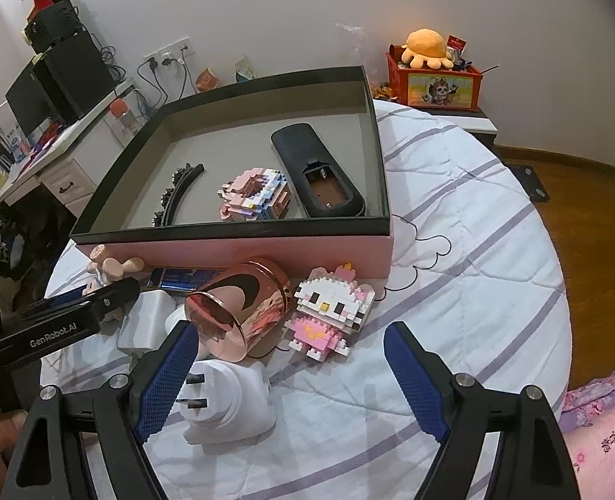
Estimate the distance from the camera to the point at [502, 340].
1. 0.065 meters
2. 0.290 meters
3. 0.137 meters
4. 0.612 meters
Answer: 3
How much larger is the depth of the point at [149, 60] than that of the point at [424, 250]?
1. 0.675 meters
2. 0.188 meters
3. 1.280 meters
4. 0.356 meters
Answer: 1
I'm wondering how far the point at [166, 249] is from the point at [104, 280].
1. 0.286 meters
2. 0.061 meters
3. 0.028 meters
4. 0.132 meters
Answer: 2
